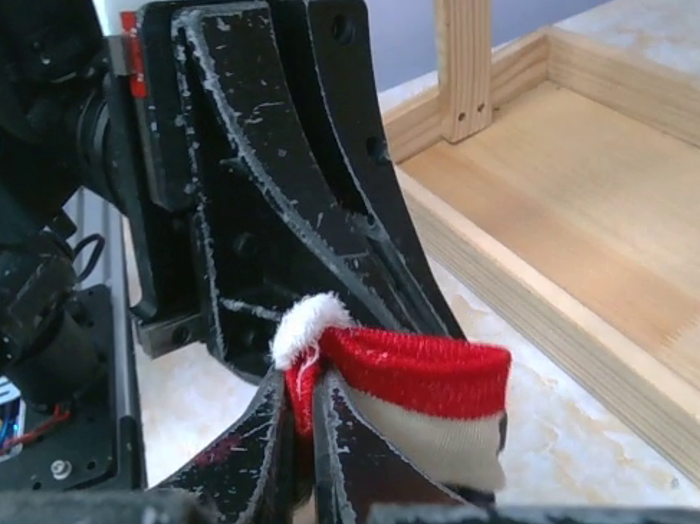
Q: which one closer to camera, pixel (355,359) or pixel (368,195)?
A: Pixel (355,359).
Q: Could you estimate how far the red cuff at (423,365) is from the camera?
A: 0.133m.
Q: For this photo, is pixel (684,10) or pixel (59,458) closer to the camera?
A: Pixel (59,458).
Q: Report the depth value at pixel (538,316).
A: 0.388m.
